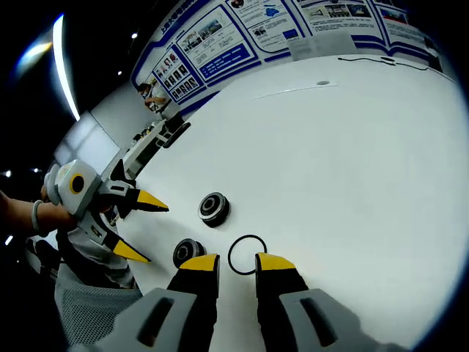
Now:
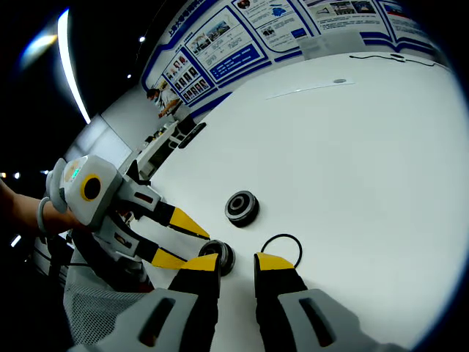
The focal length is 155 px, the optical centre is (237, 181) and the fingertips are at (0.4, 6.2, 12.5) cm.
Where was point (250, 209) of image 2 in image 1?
[220, 210]
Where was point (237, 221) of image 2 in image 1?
[207, 221]
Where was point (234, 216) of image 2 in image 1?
[205, 217]
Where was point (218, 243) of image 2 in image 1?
[190, 242]
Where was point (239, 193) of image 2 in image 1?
[211, 195]
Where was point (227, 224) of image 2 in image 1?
[200, 223]
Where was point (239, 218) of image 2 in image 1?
[209, 219]
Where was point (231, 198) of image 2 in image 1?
[204, 199]
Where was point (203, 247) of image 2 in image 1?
[178, 245]
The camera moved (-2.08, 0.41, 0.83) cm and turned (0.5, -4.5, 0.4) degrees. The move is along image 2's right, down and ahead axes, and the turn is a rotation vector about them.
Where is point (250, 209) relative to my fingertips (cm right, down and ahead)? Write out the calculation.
Same point in image 1: (220, 210)
Lens distortion: small
Corrected for the turn = (220, 210) rotated by (-0.5, 4.5, -0.4) degrees = (232, 211)
Disparity in x = 232 − 250 = -18 px
Pixels from centre = 232 − 237 = -5 px
Depth = (focal length × move right − pixels from centre × move ahead) / disparity = (155 × (-2.08) − (-5) × 0.83) / (-18) = (-322.4 − (-4.15)) / (-18) = -318.25 / (-18) = 17.7 cm
Right of the camera = (x − centre x) × depth / focal length = (250 − 237) × 17.7 / 155 = 1.5 cm
Down from the camera = (y − centre y) × depth / focal length = (209 − 181) × 17.7 / 155 = 3.2 cm
Offset = (right, down, depth) − fingertips = (1.5, 3.2, 17.7) − (0.4, 6.2, 12.5) = (1.1, -3.0, 5.2) cm
Between the fingers? no
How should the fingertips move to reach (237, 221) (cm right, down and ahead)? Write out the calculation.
Same point in image 1: (207, 221)
Lens distortion: small
Corrected for the turn = (207, 221) rotated by (-0.5, 4.5, -0.4) degrees = (220, 222)
Disparity in x = 220 − 237 = -17 px
Pixels from centre = 220 − 237 = -17 px
Depth = (focal length × move right − pixels from centre × move ahead) / disparity = (155 × (-2.08) − (-17) × 0.83) / (-17) = (-322.4 − (-14.11)) / (-17) = -308.29 / (-17) = 18.1 cm
Right of the camera = (x − centre x) × depth / focal length = (237 − 237) × 18.1 / 155 = 0.0 cm
Down from the camera = (y − centre y) × depth / focal length = (221 − 181) × 18.1 / 155 = 4.7 cm
Offset = (right, down, depth) − fingertips = (0.0, 4.7, 18.1) − (0.4, 6.2, 12.5) = (-0.4, -1.5, 5.6) cm
Between the fingers? no
